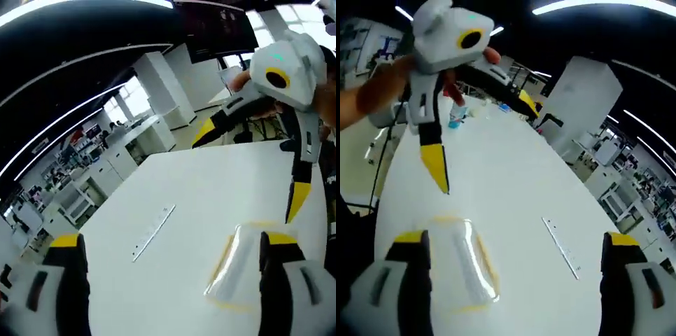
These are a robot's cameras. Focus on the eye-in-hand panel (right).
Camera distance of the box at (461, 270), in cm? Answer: Around 27.8 centimetres
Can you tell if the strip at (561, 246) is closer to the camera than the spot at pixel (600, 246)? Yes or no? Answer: Yes
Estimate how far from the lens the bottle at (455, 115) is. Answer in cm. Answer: Around 75.5 centimetres
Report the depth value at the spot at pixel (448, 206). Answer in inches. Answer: Around 16.3 inches
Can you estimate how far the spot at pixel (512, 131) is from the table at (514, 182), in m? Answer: Around 0.673 metres
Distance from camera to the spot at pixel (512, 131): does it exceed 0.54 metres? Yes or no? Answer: Yes
